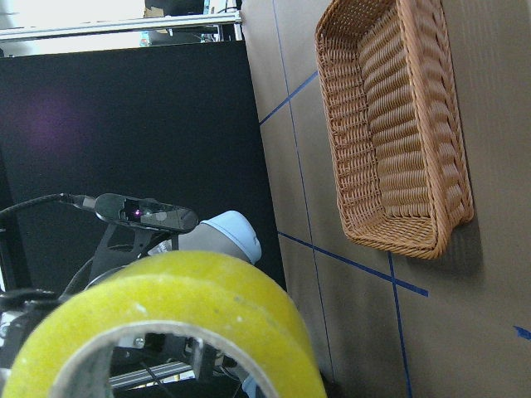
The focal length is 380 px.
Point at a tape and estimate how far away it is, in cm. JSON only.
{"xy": [212, 298], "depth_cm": 12.1}
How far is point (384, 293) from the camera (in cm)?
67.9
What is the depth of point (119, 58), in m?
1.33
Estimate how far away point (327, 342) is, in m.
1.06
